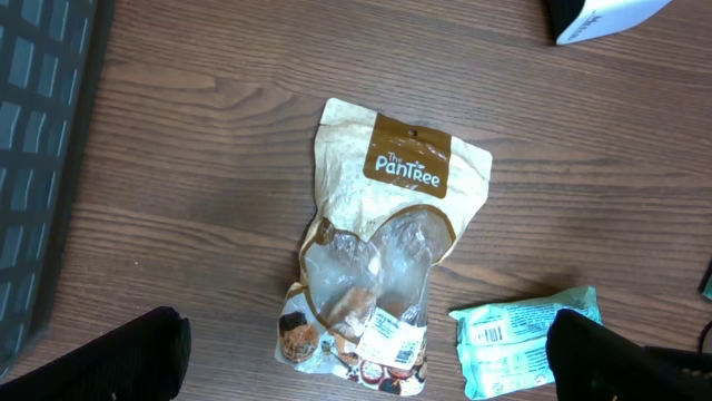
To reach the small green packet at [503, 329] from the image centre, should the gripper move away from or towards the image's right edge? towards
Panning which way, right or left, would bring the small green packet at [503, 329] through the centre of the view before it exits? right
